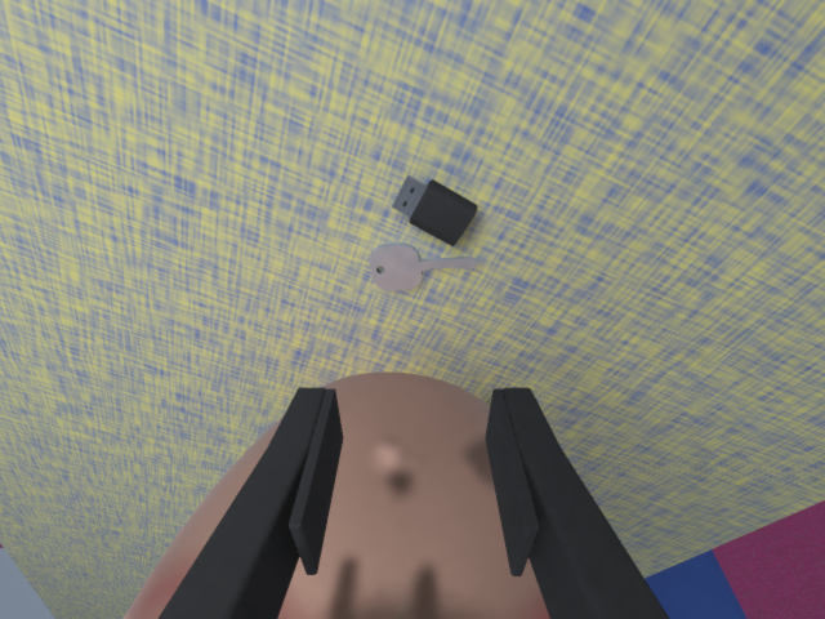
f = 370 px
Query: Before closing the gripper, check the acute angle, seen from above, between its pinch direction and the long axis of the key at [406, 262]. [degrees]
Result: 7
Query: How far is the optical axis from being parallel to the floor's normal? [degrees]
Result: 36
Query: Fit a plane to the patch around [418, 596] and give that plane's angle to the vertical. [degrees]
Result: 2
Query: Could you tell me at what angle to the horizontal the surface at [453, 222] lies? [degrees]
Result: 0
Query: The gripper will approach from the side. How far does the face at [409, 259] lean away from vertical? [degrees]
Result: 90
